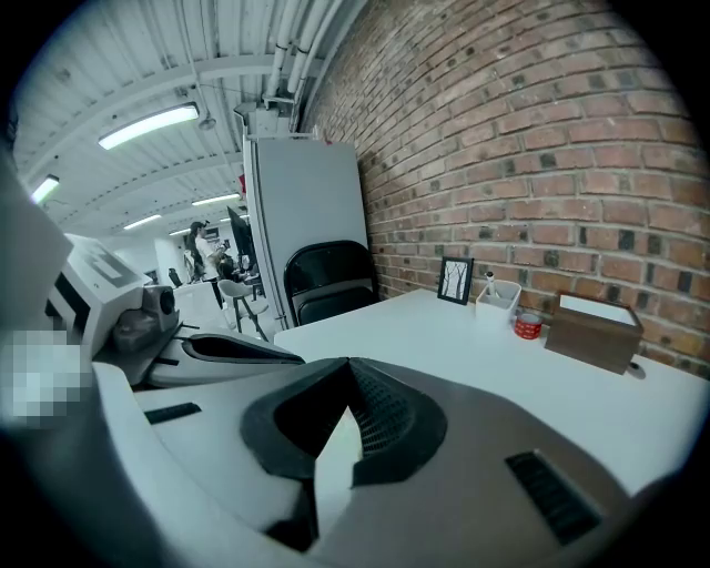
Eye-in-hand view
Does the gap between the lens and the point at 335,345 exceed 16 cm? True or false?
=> True.
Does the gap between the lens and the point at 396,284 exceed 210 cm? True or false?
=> False.
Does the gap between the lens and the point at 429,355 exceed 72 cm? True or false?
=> False.
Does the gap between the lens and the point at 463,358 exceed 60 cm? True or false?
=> False.
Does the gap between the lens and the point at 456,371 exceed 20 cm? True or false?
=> True.
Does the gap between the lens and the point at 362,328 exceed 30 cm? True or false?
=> True.
